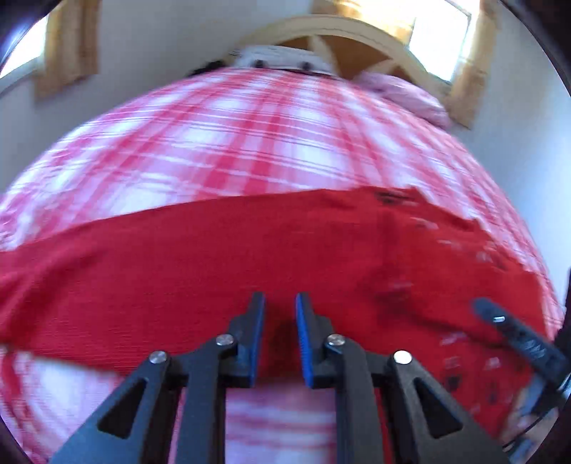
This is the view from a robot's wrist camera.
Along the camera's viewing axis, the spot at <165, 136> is 26.0 cm out.
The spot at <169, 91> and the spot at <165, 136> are 34.1 cm apart.
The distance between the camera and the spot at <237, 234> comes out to 16.1 cm.
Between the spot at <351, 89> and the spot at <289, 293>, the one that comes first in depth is the spot at <289, 293>.
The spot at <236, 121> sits 31.7 cm from the camera.
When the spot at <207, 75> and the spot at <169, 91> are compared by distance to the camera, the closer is the spot at <169, 91>.
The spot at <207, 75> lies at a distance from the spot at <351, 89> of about 68.7 cm.
